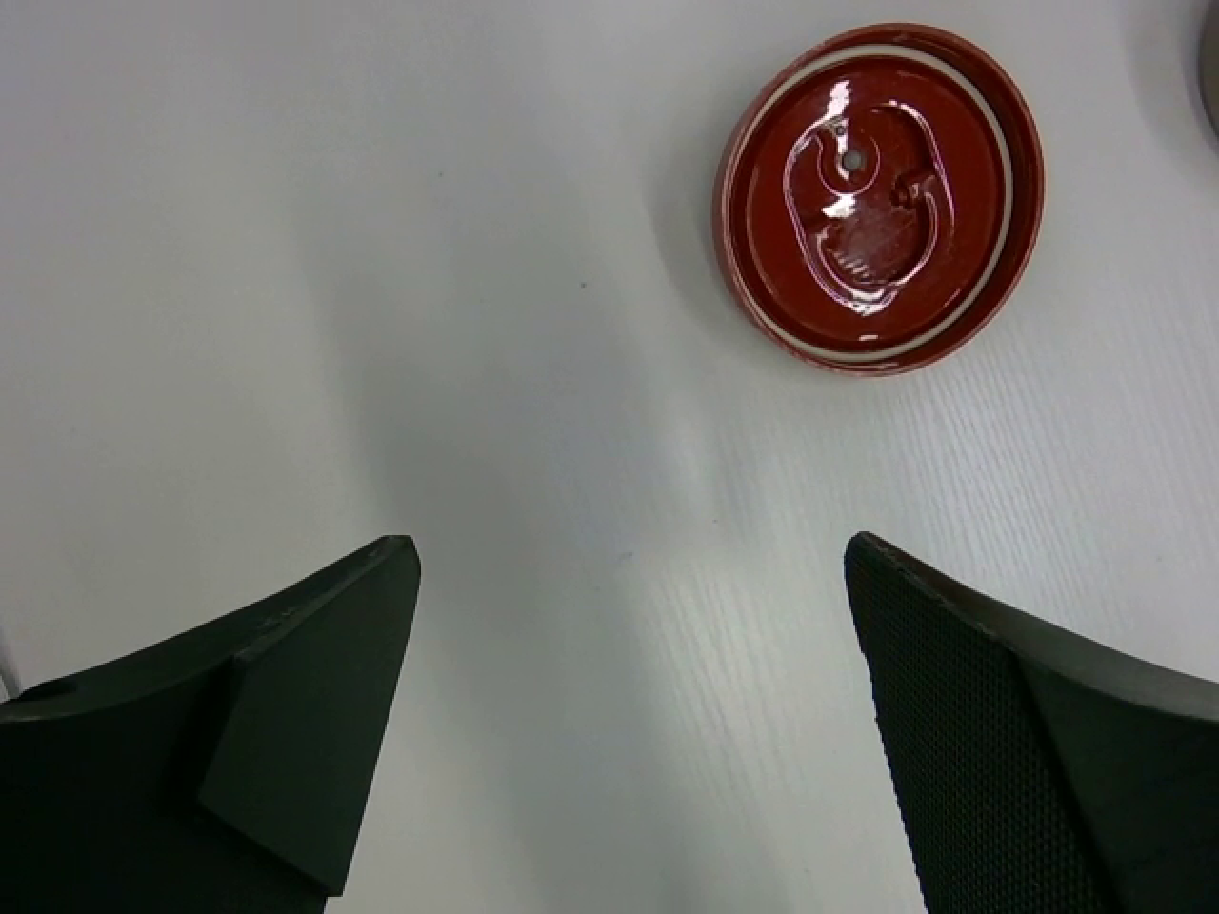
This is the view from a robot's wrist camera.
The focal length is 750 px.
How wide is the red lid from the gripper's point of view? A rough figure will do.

About 11 cm

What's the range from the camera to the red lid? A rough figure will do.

About 27 cm

